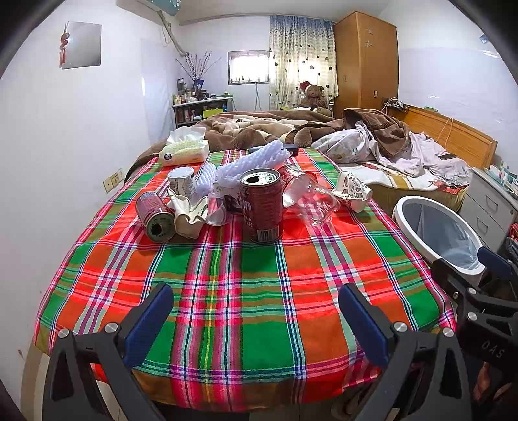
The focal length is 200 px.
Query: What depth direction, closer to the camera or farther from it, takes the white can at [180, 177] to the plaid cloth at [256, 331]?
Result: Closer
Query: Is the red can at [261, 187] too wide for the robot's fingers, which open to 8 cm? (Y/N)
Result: N
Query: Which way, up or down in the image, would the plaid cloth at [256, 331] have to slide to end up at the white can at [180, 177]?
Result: Up
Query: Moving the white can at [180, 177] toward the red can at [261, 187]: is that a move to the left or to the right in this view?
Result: Right
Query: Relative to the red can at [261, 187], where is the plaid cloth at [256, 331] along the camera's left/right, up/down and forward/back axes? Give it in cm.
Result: Left by 0.6 cm / down by 13.4 cm / back by 5.3 cm
